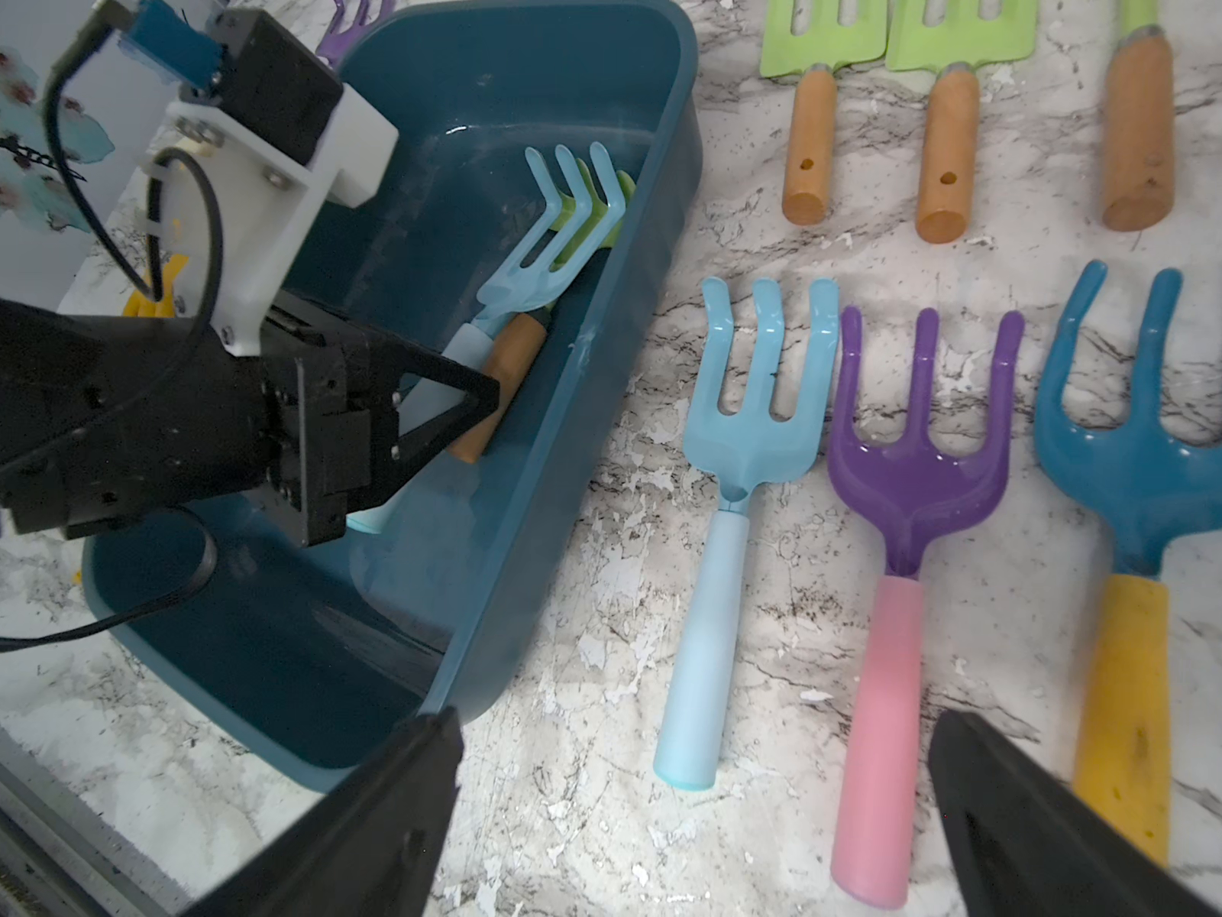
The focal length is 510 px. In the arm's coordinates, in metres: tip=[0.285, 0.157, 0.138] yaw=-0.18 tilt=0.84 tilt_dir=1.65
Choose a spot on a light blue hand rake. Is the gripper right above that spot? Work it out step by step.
Light blue hand rake: at (746, 447)
Spot straight below the gripper: (771, 694)
Gap right in the picture ≈ -0.005 m
Gap up in the picture ≈ 0.099 m
Picture right, in the arm's axes = (cos(yaw), sin(yaw)) = (cos(-0.18), sin(-0.18)) = (0.984, -0.179)
Picture up, in the arm's axes = (-sin(yaw), cos(yaw)) = (0.179, 0.984)
Move = gap right × picture right + gap up × picture up = -0.005 × (0.984, -0.179) + 0.099 × (0.179, 0.984) = (0.013, 0.098) m
Goal = tip + move = (0.285, 0.157) + (0.013, 0.098) = (0.298, 0.255) m
Distance to move = √(0.013² + 0.098²) = 0.099 m
Lined up (within 0.02 m)? 0.099 ≥ 0.02, so no
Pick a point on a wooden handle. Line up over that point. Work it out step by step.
Wooden handle: at (812, 125)
Spot straight below the gripper: (771, 694)
Gap right in the picture ≈ 0.037 m
Gap up in the picture ≈ 0.248 m
Picture right, in the arm's axes = (cos(yaw), sin(yaw)) = (cos(-0.18), sin(-0.18)) = (0.984, -0.179)
Picture up, in the arm's axes = (-sin(yaw), cos(yaw)) = (0.179, 0.984)
Move = gap right × picture right + gap up × picture up = 0.037 × (0.984, -0.179) + 0.248 × (0.179, 0.984) = (0.081, 0.237) m
Goal = tip + move = (0.285, 0.157) + (0.081, 0.237) = (0.366, 0.394) m
Distance to move = √(0.081² + 0.237²) = 0.250 m
Lined up already (within 0.02 m)? 0.250 ≥ 0.02, so no
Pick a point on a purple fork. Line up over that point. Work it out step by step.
Purple fork: at (919, 491)
Spot straight below the gripper: (771, 694)
Gap right in the picture ≈ 0.066 m
Gap up in the picture ≈ 0.074 m
Picture right, in the arm's axes = (cos(yaw), sin(yaw)) = (cos(-0.18), sin(-0.18)) = (0.984, -0.179)
Picture up, in the arm's axes = (-sin(yaw), cos(yaw)) = (0.179, 0.984)
Move = gap right × picture right + gap up × picture up = 0.066 × (0.984, -0.179) + 0.074 × (0.179, 0.984) = (0.078, 0.061) m
Goal = tip + move = (0.285, 0.157) + (0.078, 0.061) = (0.363, 0.218) m
Distance to move = √(0.078² + 0.061²) = 0.099 m
Lined up already (within 0.02 m)? 0.099 ≥ 0.02, so no
